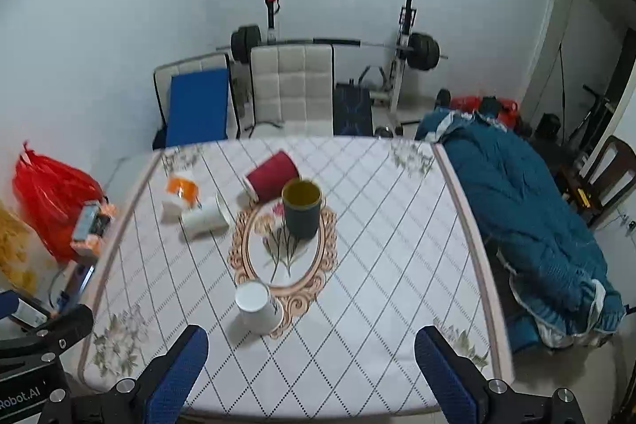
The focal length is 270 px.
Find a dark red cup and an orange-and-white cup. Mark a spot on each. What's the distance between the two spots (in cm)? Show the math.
Dark red cup: at (272, 176), depth ≈ 56.1 cm
Orange-and-white cup: at (181, 196), depth ≈ 54.6 cm
Offset in the image plane ≈ 20.5 cm
Depth offset = 56.1 - 54.6 = 1.5 cm
Total distance = √(offset in the image plane² + depth offset²) = √(20.5² + 1.5²) = 20.6 cm
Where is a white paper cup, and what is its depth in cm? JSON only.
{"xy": [258, 306], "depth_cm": 38.4}
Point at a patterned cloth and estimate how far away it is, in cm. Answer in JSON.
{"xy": [379, 283], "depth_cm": 49.7}
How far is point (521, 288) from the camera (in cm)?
93.9
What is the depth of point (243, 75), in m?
1.824
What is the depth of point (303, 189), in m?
0.497
